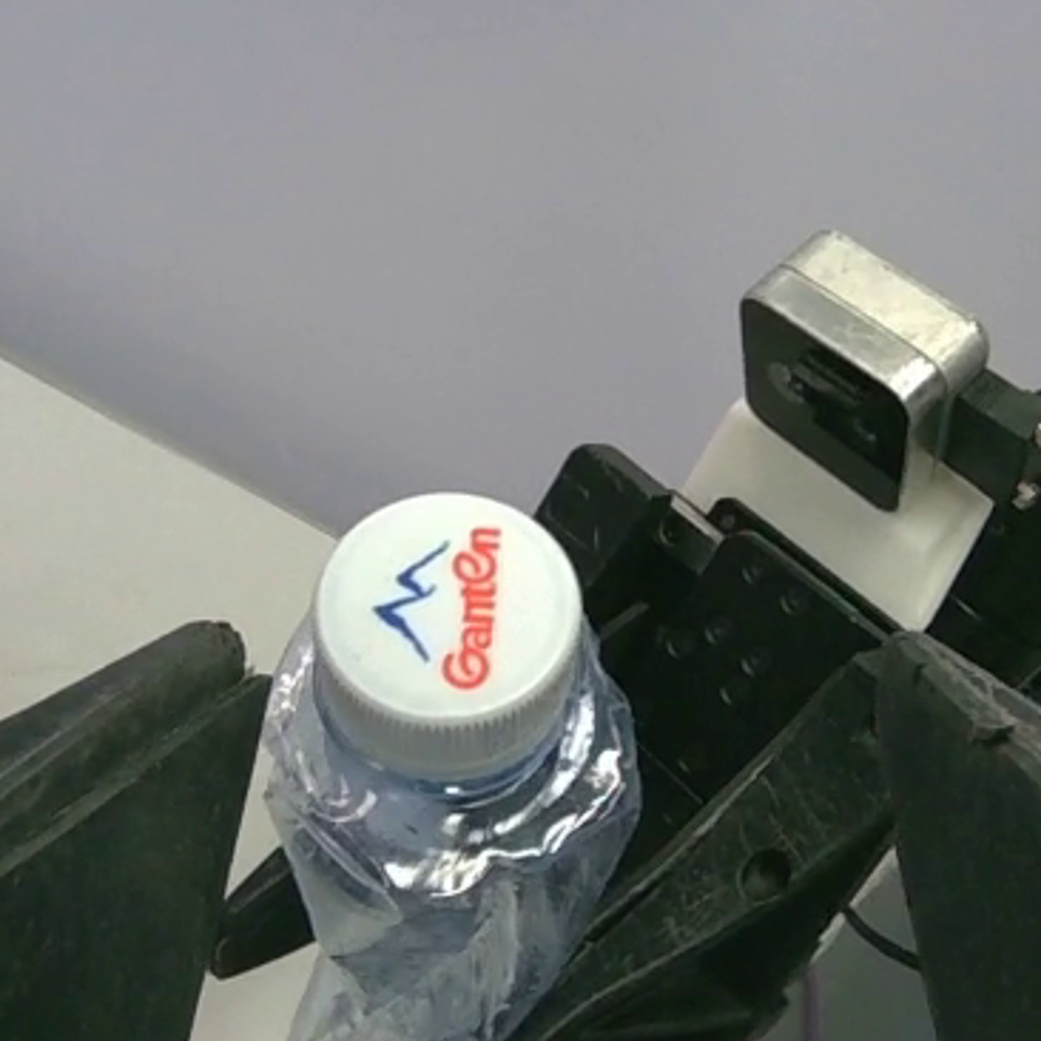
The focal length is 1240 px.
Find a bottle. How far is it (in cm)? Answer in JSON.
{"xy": [450, 749], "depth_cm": 14.3}
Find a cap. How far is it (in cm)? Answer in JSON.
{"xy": [450, 587], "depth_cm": 14.7}
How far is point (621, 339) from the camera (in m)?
0.750
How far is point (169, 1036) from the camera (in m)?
0.121
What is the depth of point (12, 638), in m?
0.616
